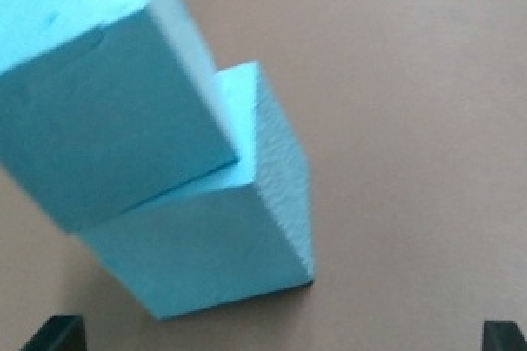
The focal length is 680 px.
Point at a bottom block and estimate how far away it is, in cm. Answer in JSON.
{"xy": [221, 223], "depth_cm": 22.2}
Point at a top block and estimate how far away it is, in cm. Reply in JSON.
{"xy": [86, 73], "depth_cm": 17.7}
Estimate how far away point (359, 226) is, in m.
0.256
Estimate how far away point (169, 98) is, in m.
0.190
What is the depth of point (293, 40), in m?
0.349
